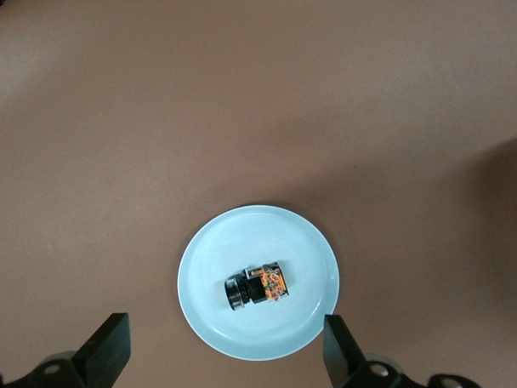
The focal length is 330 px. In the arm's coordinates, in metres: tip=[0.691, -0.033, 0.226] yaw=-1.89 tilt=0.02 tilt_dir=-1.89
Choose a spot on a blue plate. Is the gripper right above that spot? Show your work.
Blue plate: at (218, 255)
Spot straight below the gripper: (235, 244)
Offset right in the image ≈ -0.020 m
Offset up in the image ≈ -0.013 m
Image right, in the arm's axes = (cos(yaw), sin(yaw)) = (cos(-1.89), sin(-1.89)) = (-0.314, -0.949)
Image up, in the arm's axes = (-sin(yaw), cos(yaw)) = (0.949, -0.314)
Move = offset right * image right + offset up * image up = -0.020 * (-0.314, -0.949) + (-0.013) * (0.949, -0.314) = (-0.006, 0.023) m
New position = tip + move = (0.691, -0.033) + (-0.006, 0.023) = (0.685, -0.010) m
Distance to move = sqrt((-0.006)^2 + 0.023^2) = 0.024 m
Lined up (within 0.02 m)? 0.024 >= 0.02, so no
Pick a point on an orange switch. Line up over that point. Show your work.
Orange switch: at (258, 286)
Spot straight below the gripper: (235, 244)
Offset right in the image ≈ 0.024 m
Offset up in the image ≈ -0.044 m
Image right, in the arm's axes = (cos(yaw), sin(yaw)) = (cos(-1.89), sin(-1.89)) = (-0.314, -0.949)
Image up, in the arm's axes = (-sin(yaw), cos(yaw)) = (0.949, -0.314)
Move = offset right * image right + offset up * image up = 0.024 * (-0.314, -0.949) + (-0.044) * (0.949, -0.314) = (-0.049, -0.009) m
New position = tip + move = (0.691, -0.033) + (-0.049, -0.009) = (0.642, -0.042) m
Distance to move = sqrt((-0.049)^2 + (-0.009)^2) = 0.050 m
Lined up already (within 0.02 m)? 0.050 >= 0.02, so no
